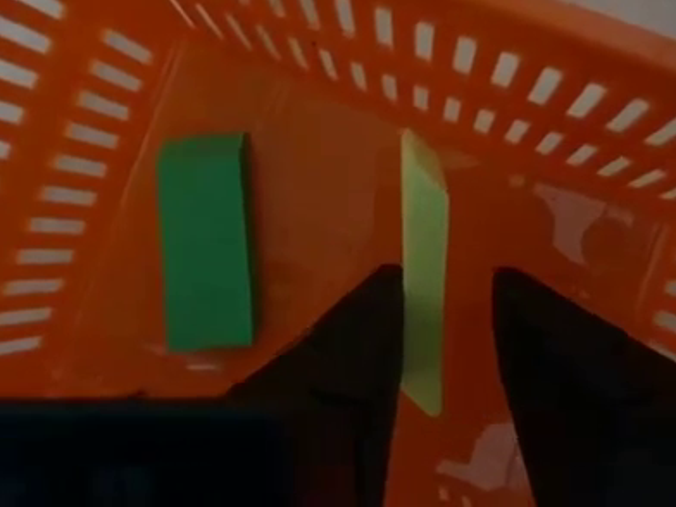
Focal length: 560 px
Question: Which way is the green eraser from the fingertips, left or right, and how far?
A: left 5.5 cm
B: right 5.5 cm
Answer: A

Question: sideways and vertical correction to aim the gripper at the orange bin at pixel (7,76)?
A: left 8.3 cm; down 4.2 cm
B: left 8.3 cm; up 4.2 cm
C: right 8.3 cm; up 4.2 cm
D: right 8.3 cm; down 4.2 cm
Answer: B

Question: How much distance separates the camera from the green eraser?
A: 12.4 cm
B: 51.7 cm
C: 6.1 cm
D: 25.3 cm
Answer: A

Question: Need the vertical delta between the gripper's pointing axis and the green eraser in tool coordinates. Report lengths in centimetres.
Answer: Up 0.5 cm.

